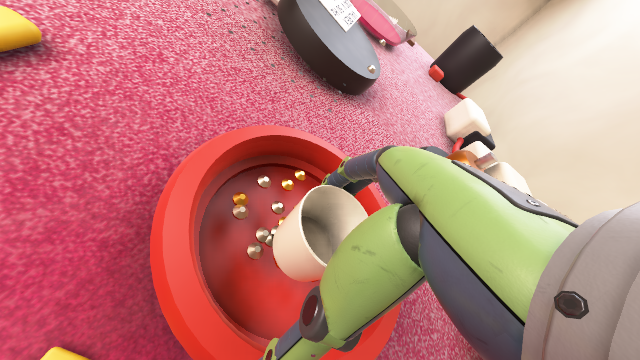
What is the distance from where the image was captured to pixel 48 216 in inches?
7.08

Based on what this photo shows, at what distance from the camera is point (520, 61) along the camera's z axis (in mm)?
1718

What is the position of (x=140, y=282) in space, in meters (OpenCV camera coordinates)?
(-0.145, 0.083, 0.189)

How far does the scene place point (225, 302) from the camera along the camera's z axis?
0.681ft

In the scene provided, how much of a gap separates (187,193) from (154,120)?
134 mm

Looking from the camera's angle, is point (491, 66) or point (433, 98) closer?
point (433, 98)

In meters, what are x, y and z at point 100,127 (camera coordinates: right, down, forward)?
(-0.216, -0.052, 0.230)

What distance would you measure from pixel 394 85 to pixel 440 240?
786 millimetres

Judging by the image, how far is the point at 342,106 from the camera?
0.505 metres

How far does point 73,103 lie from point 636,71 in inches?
72.35

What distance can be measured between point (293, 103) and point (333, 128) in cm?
8.7

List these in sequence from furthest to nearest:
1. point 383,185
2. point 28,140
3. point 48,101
point 48,101 > point 28,140 > point 383,185

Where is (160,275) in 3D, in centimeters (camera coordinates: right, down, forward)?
(-10.8, 6.5, 15.8)

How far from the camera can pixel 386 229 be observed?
0.257 ft

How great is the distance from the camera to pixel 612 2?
1.339 m

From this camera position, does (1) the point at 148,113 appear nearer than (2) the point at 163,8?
Yes

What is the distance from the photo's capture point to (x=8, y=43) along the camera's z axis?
21.2 cm

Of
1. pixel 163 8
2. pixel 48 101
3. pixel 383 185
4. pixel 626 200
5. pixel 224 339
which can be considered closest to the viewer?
pixel 383 185

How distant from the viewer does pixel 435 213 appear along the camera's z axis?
0.224 feet

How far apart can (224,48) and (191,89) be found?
0.127m

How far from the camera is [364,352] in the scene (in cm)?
20.1

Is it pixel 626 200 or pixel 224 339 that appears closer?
pixel 224 339

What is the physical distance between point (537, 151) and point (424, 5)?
170.5cm
